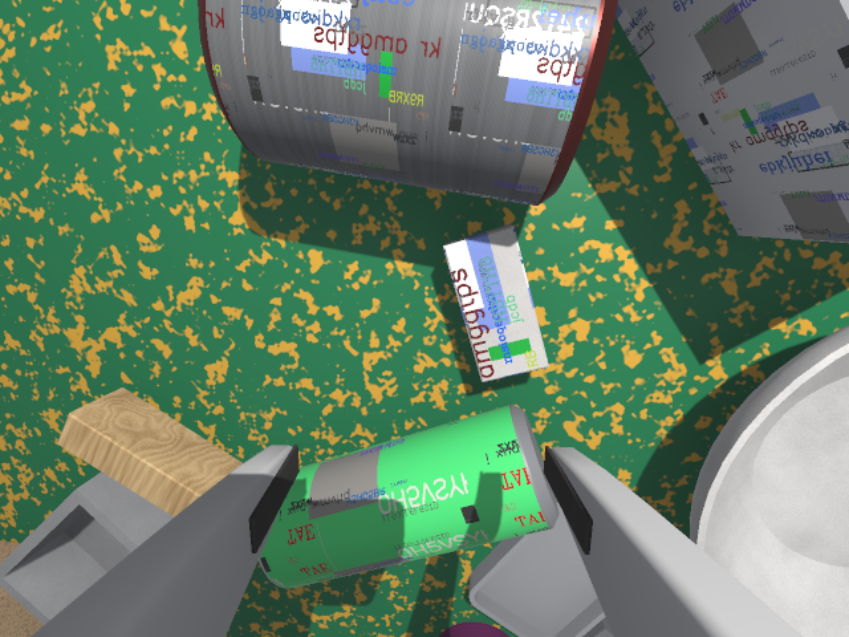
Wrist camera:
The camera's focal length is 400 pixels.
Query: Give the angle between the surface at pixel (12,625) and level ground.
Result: Approximately 90 degrees.
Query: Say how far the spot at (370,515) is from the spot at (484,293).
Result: Approximately 0.104 meters.
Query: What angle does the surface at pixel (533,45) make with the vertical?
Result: Approximately 88 degrees.
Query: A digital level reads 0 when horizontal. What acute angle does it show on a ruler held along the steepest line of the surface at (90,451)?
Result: Approximately 0 degrees.
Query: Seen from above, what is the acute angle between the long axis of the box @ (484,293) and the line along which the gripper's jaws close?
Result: Approximately 73 degrees.
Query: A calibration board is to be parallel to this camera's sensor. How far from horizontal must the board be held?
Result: Approximately 16 degrees.
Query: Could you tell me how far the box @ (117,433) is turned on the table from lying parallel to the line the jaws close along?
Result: Approximately 32 degrees.
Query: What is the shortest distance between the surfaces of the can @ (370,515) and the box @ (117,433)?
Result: Approximately 0.017 meters.
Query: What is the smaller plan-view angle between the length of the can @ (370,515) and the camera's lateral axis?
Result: Approximately 22 degrees.
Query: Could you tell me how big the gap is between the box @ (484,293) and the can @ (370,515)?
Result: Approximately 0.015 meters.
